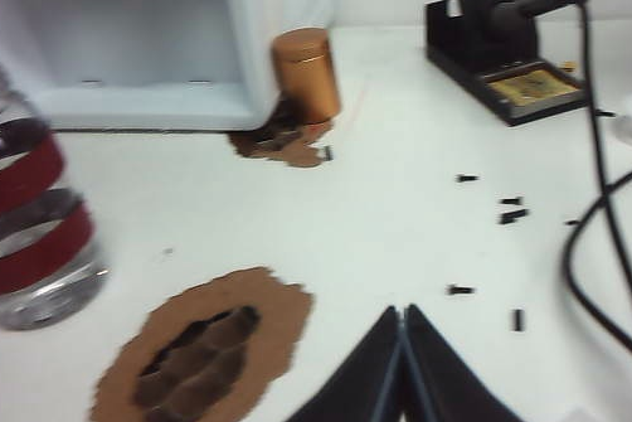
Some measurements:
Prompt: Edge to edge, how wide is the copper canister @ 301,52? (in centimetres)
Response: 4.4 centimetres.

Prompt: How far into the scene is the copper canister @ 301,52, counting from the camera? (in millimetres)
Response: 452 millimetres.

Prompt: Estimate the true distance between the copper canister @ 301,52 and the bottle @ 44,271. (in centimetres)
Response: 24.0 centimetres.

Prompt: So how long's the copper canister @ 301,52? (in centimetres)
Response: 7.7 centimetres.

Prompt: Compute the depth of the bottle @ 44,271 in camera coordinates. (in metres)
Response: 0.291 metres.

